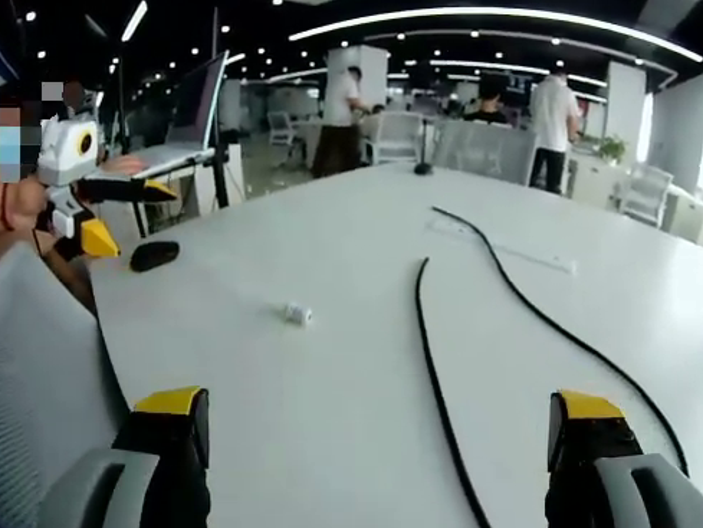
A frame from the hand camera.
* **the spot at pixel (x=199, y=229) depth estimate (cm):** 59.5
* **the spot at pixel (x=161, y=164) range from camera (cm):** 54.4
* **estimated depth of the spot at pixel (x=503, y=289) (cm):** 39.6
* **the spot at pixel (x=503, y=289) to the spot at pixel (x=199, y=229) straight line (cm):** 58.8
